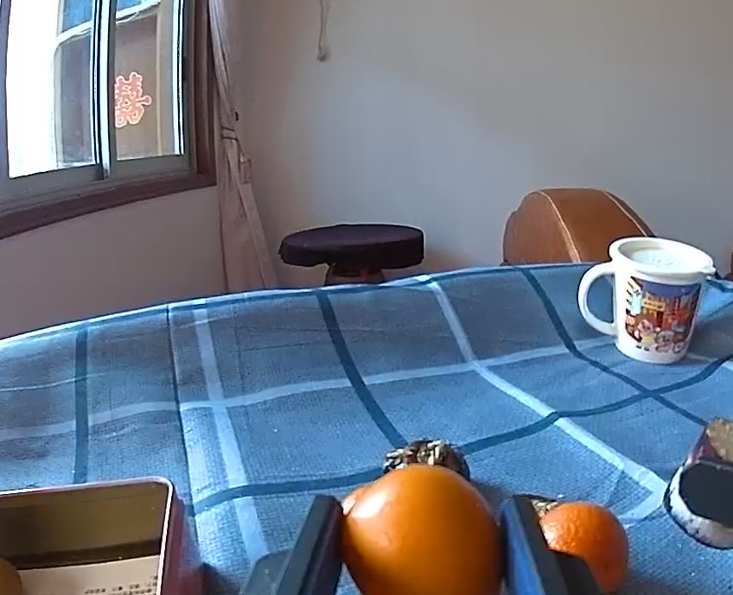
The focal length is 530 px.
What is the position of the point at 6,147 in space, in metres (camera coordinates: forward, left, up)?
(1.187, 1.005, 0.455)

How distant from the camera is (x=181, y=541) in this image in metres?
0.192

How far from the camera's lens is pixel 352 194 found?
8.482 feet

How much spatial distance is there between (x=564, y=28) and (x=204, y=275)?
6.641ft

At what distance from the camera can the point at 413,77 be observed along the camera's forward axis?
238.7cm

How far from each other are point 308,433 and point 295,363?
0.075 metres

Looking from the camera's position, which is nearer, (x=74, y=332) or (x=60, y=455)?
(x=60, y=455)

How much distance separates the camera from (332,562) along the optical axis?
0.096 metres

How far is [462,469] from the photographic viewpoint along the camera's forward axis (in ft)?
0.879

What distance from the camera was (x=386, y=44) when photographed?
93.01 inches

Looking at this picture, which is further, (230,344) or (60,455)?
(230,344)

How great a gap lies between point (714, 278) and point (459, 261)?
2080mm

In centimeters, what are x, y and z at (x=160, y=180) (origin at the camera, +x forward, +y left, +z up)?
(193.2, 80.6, 47.2)

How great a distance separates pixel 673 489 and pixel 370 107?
253.0cm

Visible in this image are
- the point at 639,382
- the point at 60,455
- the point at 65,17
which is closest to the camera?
the point at 60,455

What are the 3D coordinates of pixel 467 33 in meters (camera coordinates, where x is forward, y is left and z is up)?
(2.279, -0.442, 1.282)

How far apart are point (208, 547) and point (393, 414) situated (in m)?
0.165

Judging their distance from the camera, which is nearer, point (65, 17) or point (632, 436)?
point (632, 436)

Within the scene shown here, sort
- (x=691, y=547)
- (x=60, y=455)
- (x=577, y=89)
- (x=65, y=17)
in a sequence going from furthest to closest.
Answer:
(x=577, y=89), (x=65, y=17), (x=60, y=455), (x=691, y=547)

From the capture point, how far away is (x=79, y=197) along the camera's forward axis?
1466 mm

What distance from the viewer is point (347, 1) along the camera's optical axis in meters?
2.335

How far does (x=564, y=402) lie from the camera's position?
35.8 cm

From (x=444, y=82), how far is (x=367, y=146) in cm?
48.3
